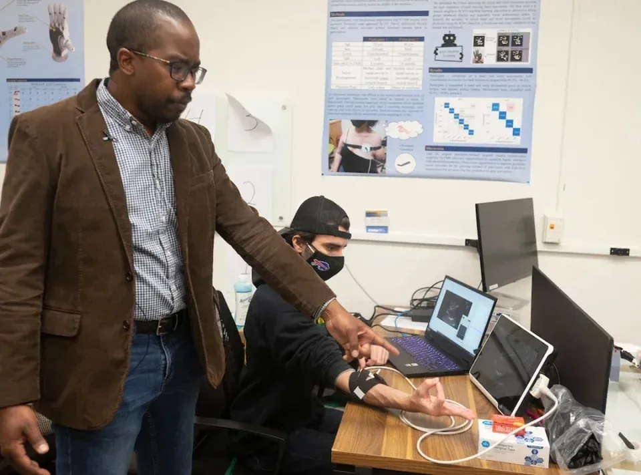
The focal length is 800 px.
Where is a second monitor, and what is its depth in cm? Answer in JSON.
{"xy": [505, 242], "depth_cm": 265.2}
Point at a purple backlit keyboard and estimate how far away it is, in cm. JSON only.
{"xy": [425, 353], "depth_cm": 233.2}
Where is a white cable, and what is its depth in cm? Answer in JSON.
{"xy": [469, 425], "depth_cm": 186.6}
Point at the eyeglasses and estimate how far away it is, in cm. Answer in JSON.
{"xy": [179, 69], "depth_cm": 160.3}
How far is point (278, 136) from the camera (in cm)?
302.2
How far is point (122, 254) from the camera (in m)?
1.593
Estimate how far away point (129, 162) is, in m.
1.632
